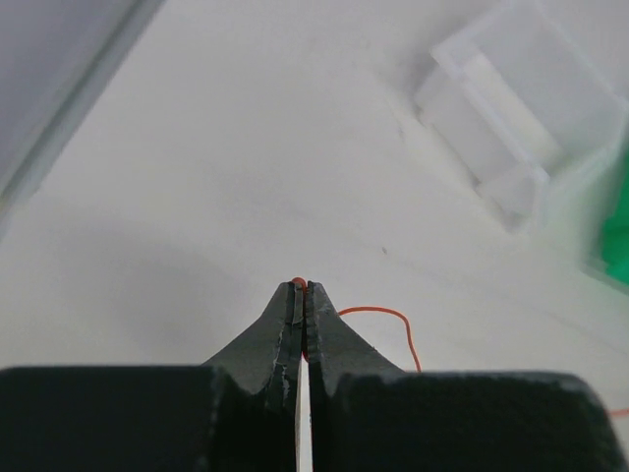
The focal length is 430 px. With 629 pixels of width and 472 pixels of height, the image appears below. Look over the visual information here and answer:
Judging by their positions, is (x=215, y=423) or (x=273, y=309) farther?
(x=273, y=309)

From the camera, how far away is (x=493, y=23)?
15.13 inches

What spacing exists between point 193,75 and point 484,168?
0.292 meters

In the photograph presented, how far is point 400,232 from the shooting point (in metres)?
0.405

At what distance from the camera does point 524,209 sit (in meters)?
0.386

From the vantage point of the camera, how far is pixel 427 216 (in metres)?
0.412

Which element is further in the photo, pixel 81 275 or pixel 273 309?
pixel 81 275

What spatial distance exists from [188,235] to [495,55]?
0.356 meters

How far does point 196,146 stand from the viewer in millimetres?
399

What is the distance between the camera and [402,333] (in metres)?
0.387

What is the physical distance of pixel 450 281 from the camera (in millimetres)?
403

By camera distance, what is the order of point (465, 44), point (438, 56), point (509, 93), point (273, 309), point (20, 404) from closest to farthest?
point (20, 404), point (273, 309), point (438, 56), point (465, 44), point (509, 93)

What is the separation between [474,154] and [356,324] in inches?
7.56

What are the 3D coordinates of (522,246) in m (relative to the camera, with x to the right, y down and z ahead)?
(0.203, 0.010, 0.420)

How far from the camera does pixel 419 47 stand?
0.445 meters

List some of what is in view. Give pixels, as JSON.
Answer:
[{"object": "clear bin", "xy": [527, 108]}]

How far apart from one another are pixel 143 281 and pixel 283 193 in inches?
5.78

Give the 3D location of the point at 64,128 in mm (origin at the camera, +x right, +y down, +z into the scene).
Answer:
(-235, -101, 393)
